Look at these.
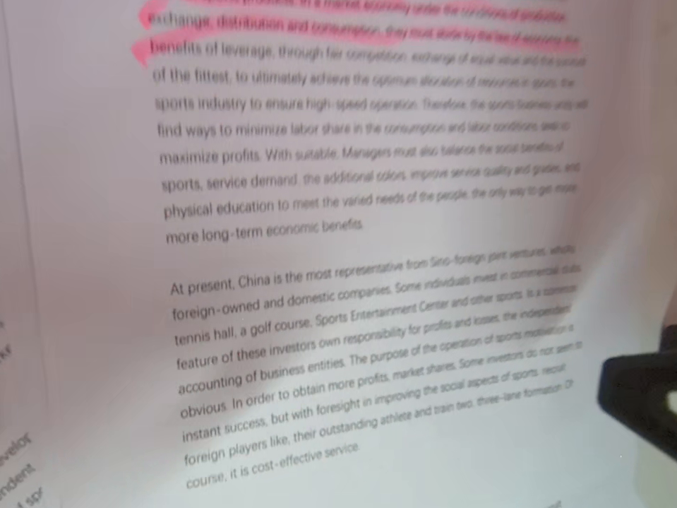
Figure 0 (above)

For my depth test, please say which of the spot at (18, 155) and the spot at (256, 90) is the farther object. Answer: spot at (256, 90)
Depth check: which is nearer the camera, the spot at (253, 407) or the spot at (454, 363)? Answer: spot at (253, 407)
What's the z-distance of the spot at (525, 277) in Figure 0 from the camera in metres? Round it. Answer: 0.18
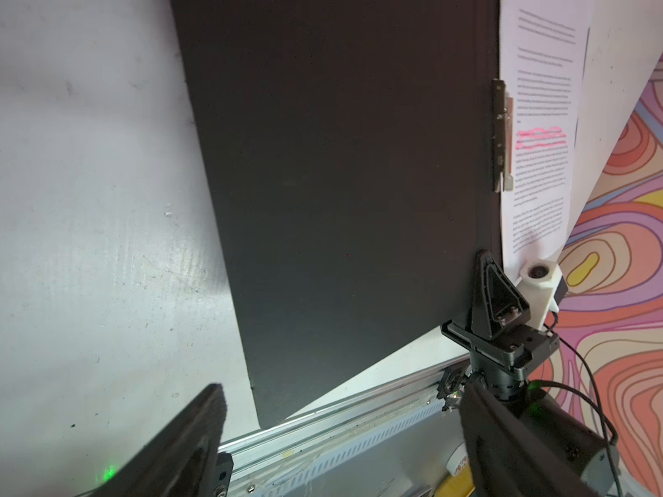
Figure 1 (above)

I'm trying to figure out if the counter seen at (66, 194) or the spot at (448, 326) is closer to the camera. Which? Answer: counter seen at (66, 194)
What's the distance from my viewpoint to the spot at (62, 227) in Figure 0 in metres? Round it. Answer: 0.11
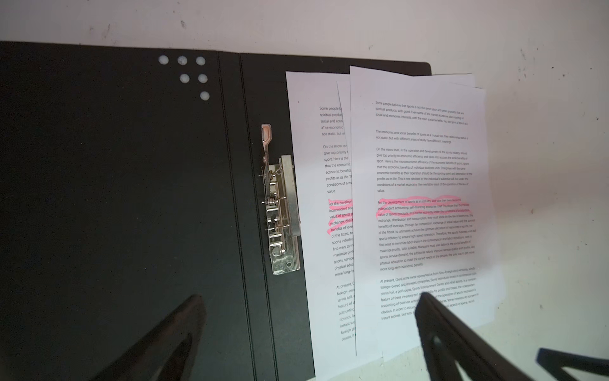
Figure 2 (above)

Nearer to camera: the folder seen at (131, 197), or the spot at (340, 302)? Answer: folder seen at (131, 197)
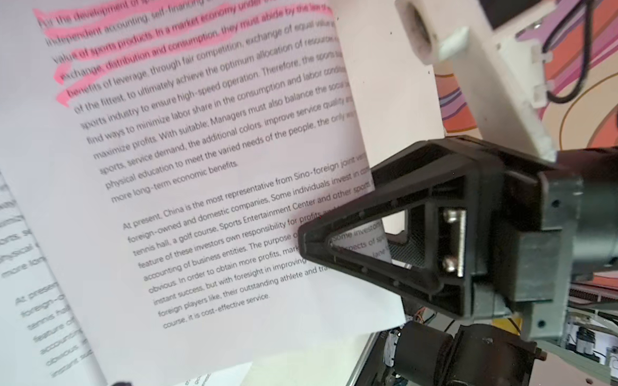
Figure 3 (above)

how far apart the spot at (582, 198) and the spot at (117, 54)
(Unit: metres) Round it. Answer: 0.21
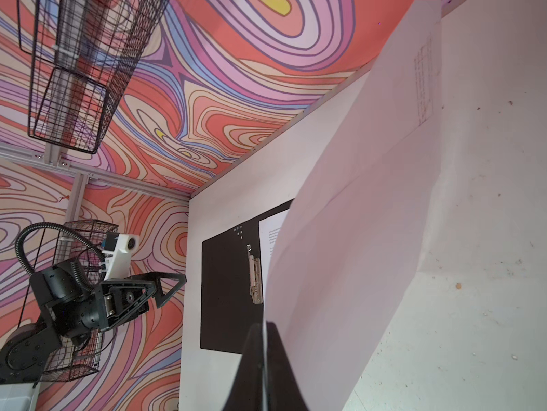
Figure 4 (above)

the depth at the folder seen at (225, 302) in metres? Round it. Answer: 0.65
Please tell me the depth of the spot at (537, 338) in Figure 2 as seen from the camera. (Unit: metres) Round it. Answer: 0.32
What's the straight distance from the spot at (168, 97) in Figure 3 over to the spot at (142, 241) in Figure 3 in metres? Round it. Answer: 0.07
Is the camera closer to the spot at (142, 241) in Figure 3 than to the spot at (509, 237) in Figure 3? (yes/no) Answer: No
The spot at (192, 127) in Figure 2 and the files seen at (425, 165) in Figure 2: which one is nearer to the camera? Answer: spot at (192, 127) in Figure 2
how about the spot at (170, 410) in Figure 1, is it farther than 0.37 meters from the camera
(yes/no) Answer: No
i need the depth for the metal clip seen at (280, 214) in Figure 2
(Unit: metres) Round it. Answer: 0.21
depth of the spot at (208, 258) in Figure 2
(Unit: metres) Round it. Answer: 0.19
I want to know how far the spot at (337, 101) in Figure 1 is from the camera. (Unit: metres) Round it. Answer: 0.17
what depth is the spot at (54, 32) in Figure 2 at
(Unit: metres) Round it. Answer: 0.17
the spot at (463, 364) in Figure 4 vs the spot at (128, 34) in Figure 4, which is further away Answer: spot at (128, 34) in Figure 4
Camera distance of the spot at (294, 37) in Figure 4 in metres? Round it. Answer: 0.44
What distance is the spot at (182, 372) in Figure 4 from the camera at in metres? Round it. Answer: 0.74
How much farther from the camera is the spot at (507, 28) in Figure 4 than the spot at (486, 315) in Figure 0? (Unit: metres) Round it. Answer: 0.15
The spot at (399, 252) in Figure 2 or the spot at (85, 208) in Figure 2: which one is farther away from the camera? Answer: spot at (399, 252) in Figure 2
